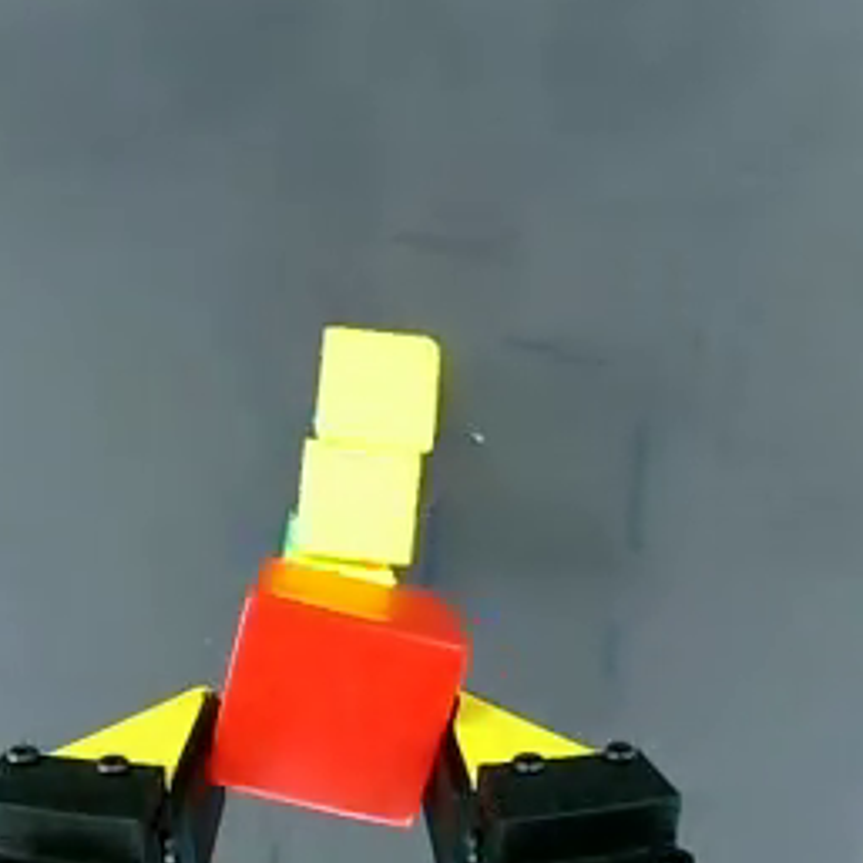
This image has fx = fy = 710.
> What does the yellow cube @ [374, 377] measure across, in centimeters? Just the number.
3.1
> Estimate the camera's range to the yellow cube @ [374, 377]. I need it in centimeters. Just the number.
18.9
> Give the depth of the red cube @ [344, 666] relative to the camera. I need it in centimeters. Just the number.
9.0
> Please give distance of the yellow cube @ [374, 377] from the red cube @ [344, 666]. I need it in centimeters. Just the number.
11.0
